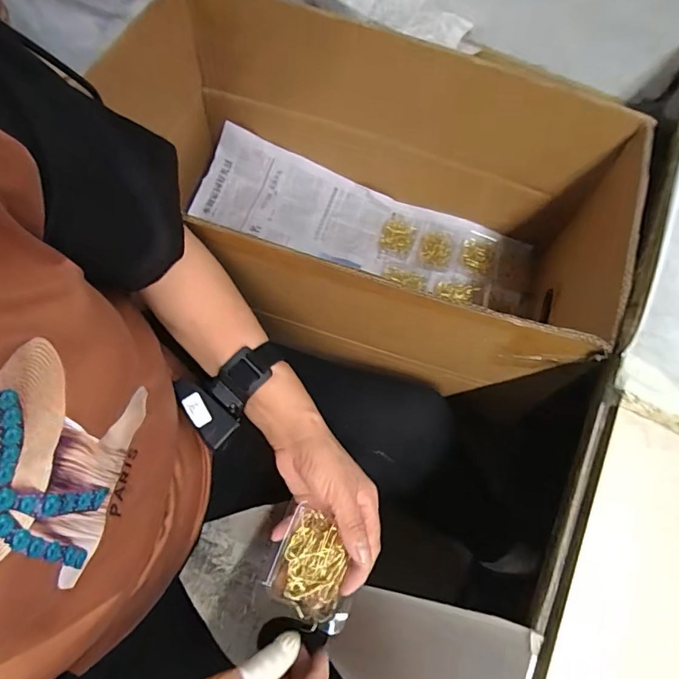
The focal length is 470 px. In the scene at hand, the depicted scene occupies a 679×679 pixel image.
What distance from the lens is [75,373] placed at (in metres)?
0.259

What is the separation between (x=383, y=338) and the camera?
0.528 metres

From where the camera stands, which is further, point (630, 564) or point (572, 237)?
point (572, 237)

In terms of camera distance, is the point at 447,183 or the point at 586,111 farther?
the point at 447,183

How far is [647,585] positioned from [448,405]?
307 millimetres

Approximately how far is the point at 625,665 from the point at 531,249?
590mm

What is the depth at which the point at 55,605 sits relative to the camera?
269 mm

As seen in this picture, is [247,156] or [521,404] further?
[247,156]

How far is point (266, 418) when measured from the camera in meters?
0.409

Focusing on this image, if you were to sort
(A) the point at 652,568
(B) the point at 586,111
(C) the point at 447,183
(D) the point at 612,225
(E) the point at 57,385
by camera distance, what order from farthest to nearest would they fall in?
(C) the point at 447,183 → (D) the point at 612,225 → (B) the point at 586,111 → (A) the point at 652,568 → (E) the point at 57,385

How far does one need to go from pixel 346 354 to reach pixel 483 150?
34.0 cm

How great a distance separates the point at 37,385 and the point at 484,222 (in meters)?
0.686

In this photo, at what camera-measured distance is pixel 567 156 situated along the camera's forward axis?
600 mm

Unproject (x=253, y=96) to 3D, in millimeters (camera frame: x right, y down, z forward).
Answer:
(-127, -360, 698)

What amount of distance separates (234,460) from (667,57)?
71.8cm

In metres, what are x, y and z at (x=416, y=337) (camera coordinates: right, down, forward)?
(0.082, -0.002, 0.502)

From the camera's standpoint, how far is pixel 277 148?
2.511 feet

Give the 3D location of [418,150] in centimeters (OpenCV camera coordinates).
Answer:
(11.6, -27.8, 69.2)

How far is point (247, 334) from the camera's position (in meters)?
0.409

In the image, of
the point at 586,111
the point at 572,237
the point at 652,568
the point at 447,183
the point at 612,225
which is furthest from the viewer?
the point at 447,183

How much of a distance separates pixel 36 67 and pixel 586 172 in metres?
0.600

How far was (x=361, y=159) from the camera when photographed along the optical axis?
742mm

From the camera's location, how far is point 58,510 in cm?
26.3
